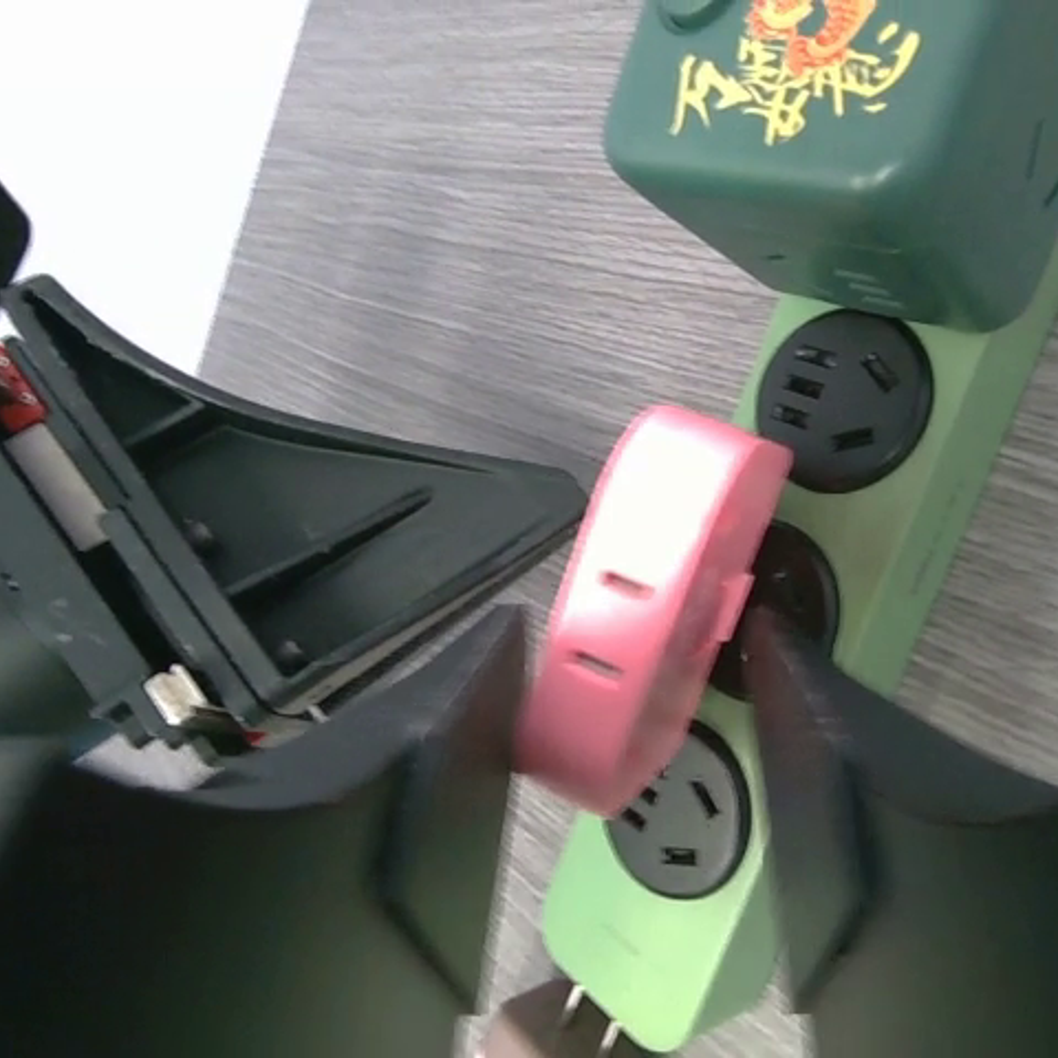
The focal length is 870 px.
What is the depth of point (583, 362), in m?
0.250
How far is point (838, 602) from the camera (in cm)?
16.4
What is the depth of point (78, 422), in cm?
16.3
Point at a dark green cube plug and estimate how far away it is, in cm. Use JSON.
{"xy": [880, 155], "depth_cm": 10.5}
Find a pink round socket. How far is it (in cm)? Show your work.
Position in the image: (655, 585)
Endpoints: (582, 806), (711, 419)
Size in the image = sqrt((711 - 582)^2 + (806 - 419)^2) = 408 px
Real size: about 6.3 cm
Distance from the camera = focal length * real size / size in the image = 870 * 6.3 / 408 = 13.4 cm
